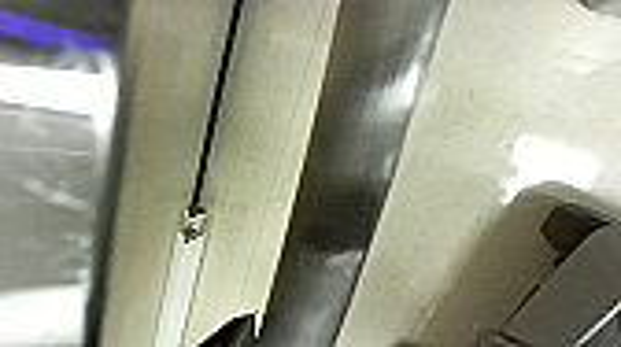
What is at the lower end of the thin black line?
A small shiny fitting is at the lower end of the thin black line.
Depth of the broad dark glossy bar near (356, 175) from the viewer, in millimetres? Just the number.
137
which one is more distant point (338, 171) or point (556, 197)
point (556, 197)
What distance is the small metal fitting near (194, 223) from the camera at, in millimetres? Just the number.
900
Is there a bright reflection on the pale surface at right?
Yes, a bright white patch shows on the pale surface at right.
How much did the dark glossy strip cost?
Can't tell from the photo.
